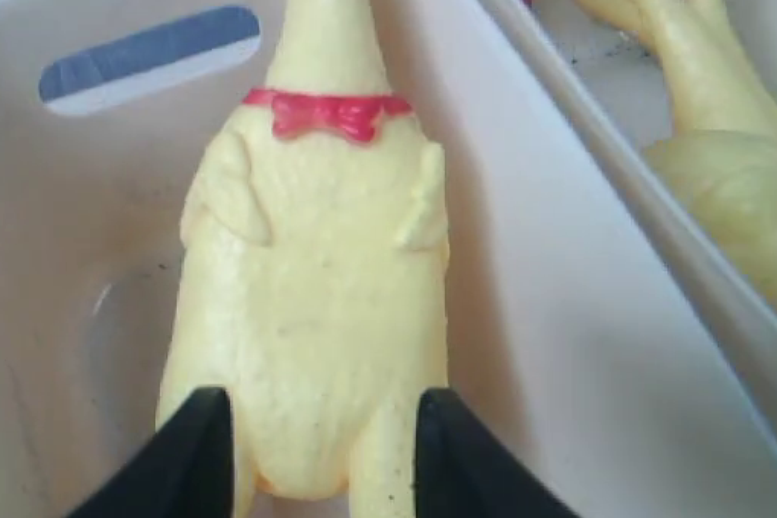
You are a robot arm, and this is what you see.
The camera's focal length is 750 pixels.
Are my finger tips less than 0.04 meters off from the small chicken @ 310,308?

no

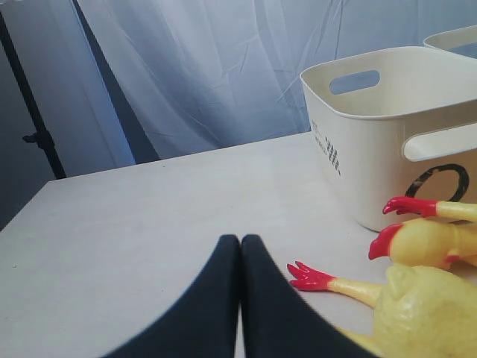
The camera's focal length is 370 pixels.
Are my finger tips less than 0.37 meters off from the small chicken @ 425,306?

yes

